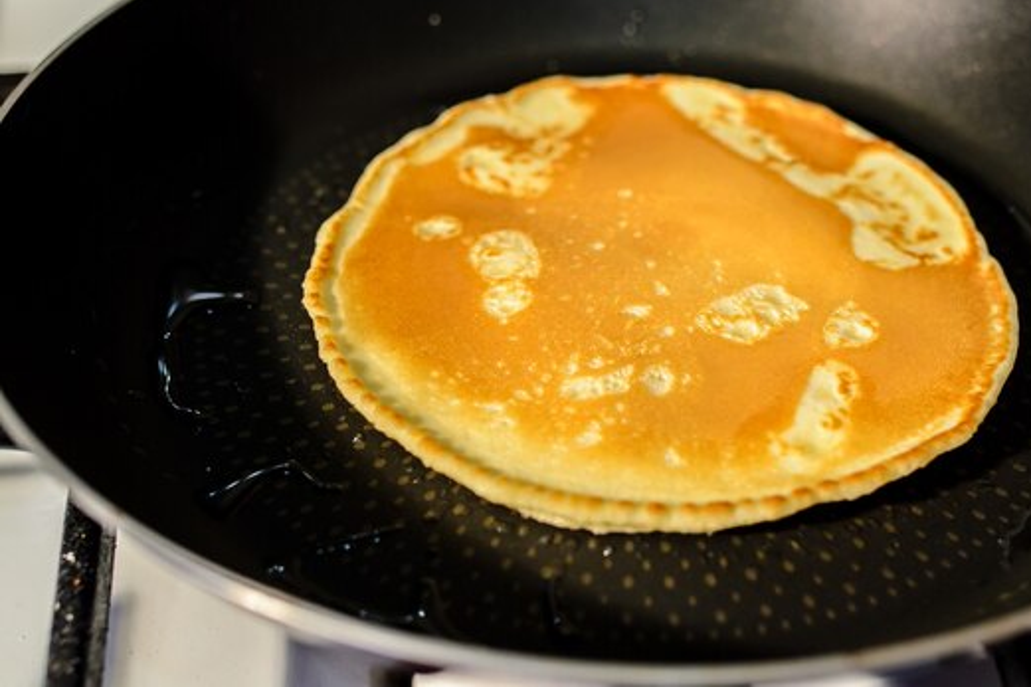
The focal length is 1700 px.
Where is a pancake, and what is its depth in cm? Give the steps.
Pixel: (661, 301)
Edge pixels: (305, 278), (1012, 325)
Apparent span = sqrt((1012 - 305)^2 + (325 - 278)^2) = 709 px
Physical span: about 15.5 cm
Distance from the camera = focal length * physical span / apparent span = 1700 * 15.5 / 709 = 37.2 cm
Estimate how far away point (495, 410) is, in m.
0.350
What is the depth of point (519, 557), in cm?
33.1
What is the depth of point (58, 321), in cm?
35.3
